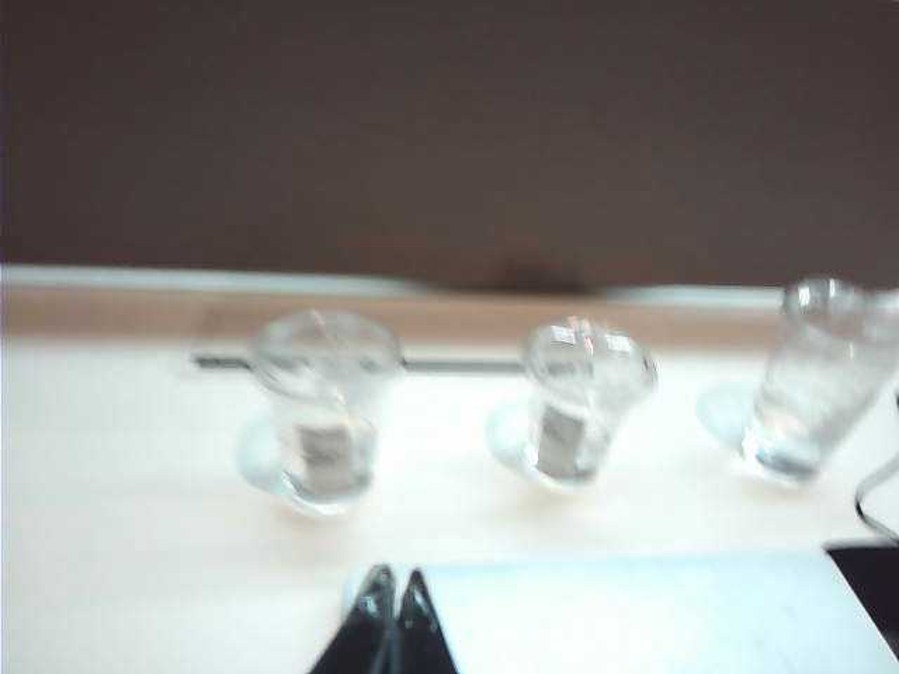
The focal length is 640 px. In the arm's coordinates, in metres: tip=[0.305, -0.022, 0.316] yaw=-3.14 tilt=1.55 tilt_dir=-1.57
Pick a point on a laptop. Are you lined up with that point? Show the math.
Laptop: pixel (634, 612)
Where the gripper would land if it went straight down: below the picture
Offset right in the picture ≈ 0.129 m
Offset up in the picture ≈ 0.196 m
Picture right, in the arm's axes = (cos(yaw), sin(yaw)) = (cos(-3.14), sin(-3.14)) = (-1.000, -0.002)
Picture up, in the arm's axes = (-sin(yaw), cos(yaw)) = (0.002, -1.000)
Move = offset right * picture right + offset up * picture up = 0.129 * (-1.000, -0.002) + 0.196 * (0.002, -1.000) = (-0.129, -0.196) m
Target = tip + move = (0.305, -0.022) + (-0.129, -0.196) = (0.176, -0.218) m
Distance to move = sqrt((-0.129)^2 + (-0.196)^2) = 0.235 m
Lined up (within 0.02 m)? 0.235 >= 0.02, so no
